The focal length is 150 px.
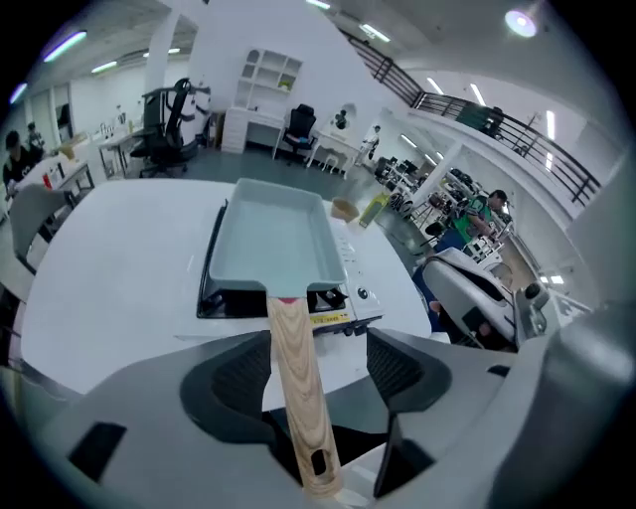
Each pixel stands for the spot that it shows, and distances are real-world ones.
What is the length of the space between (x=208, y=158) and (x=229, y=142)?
508 mm

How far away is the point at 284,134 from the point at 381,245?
10.065 feet

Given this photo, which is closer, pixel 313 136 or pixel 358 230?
pixel 358 230

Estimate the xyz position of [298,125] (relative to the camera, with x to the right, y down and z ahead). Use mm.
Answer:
(-355, -2531, 2348)

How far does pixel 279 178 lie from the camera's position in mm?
2183

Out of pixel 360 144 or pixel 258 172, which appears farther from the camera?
pixel 360 144

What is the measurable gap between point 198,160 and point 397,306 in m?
2.905

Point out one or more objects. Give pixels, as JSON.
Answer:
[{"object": "stove", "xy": [336, 316]}, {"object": "handle", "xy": [301, 388]}, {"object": "pan", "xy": [274, 244]}]

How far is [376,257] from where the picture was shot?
500mm

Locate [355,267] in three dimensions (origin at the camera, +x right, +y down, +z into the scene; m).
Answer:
(0.078, 0.023, 0.299)

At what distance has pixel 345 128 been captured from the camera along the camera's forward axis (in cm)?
259.1

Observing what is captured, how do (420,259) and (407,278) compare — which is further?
(420,259)

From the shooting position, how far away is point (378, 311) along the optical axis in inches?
10.32

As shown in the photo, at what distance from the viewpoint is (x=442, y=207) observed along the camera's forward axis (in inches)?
102.49

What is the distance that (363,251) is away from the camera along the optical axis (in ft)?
1.613

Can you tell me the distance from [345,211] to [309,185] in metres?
2.090

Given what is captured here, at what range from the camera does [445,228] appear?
5.281 feet

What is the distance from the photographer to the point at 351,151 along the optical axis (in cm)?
277.4
